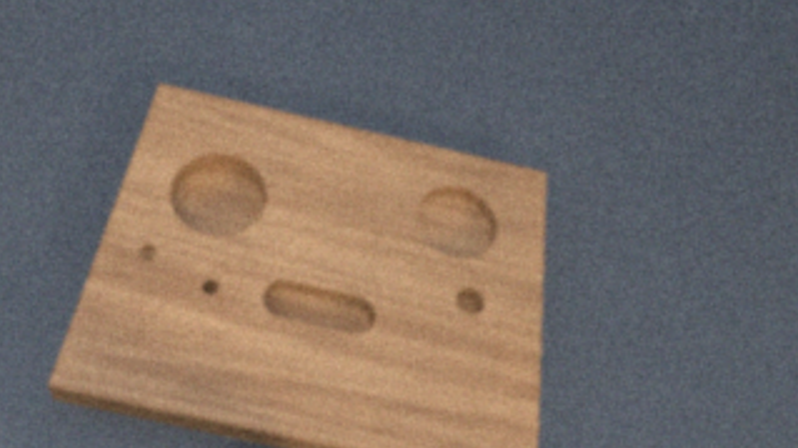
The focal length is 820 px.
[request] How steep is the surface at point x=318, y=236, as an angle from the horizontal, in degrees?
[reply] 0
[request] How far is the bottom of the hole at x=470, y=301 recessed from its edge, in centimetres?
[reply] 0.7
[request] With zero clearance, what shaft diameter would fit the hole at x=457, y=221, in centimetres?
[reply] 2.8
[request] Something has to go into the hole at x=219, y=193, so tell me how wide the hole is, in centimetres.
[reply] 3.2
